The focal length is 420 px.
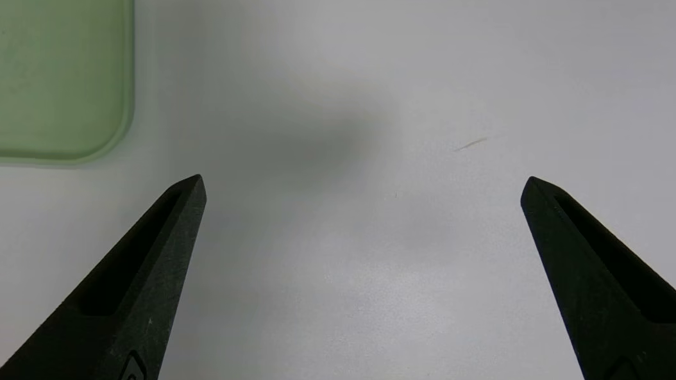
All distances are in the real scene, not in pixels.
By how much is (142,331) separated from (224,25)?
206 mm

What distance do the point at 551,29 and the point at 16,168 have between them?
325 mm

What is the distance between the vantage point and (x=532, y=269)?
0.851 feet

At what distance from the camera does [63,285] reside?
0.790 feet

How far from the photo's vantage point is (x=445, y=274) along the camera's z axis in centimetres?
25.6

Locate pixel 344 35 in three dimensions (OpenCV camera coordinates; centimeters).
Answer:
(0.4, -9.0, 24.6)

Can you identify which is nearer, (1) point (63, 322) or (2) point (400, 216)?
(1) point (63, 322)

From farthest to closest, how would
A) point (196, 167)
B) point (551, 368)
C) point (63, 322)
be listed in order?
point (551, 368)
point (196, 167)
point (63, 322)

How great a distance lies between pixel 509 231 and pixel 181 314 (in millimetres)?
207

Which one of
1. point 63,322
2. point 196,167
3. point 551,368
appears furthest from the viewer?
point 551,368

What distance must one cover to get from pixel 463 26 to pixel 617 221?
153 millimetres

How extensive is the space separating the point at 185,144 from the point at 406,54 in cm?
14.0

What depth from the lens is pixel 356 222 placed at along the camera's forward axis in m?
0.25

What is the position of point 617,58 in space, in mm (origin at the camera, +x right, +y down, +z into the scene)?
(168, -79, 257)

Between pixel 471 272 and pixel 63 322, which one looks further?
pixel 471 272

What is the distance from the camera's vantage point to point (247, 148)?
0.24m

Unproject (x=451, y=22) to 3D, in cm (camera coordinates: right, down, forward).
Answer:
(6.6, -9.8, 24.9)

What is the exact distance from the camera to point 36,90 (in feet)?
0.77

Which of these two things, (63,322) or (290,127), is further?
(290,127)

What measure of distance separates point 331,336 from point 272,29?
0.613ft

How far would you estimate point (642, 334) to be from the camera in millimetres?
72

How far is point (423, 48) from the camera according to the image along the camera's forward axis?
24.9 centimetres

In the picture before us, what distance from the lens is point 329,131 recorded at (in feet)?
0.81
